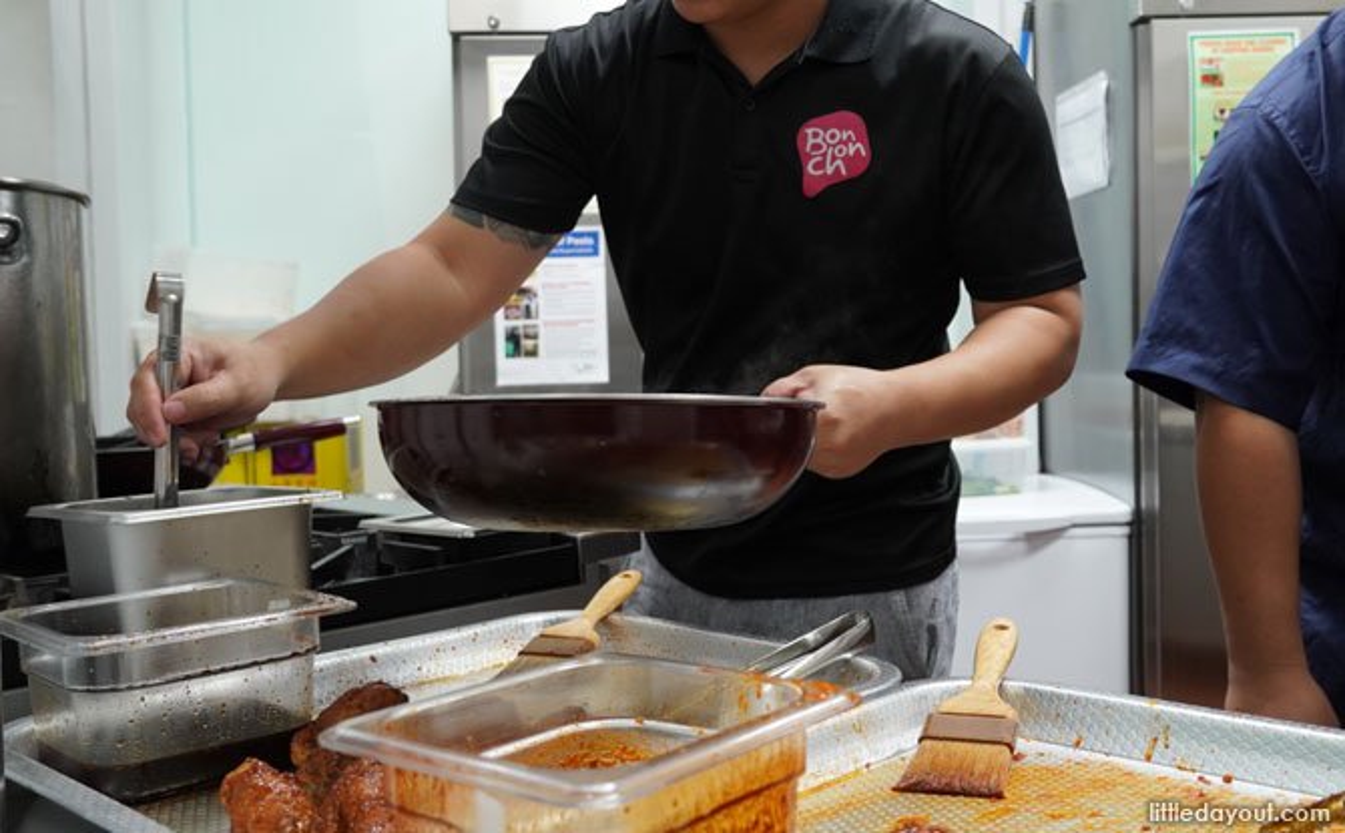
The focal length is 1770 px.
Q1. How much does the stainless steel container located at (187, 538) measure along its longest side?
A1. About 0.20 m.

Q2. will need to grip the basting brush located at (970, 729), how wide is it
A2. Best guess: 0.06 m.

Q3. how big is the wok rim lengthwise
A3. It measures roughly 0.27 m.

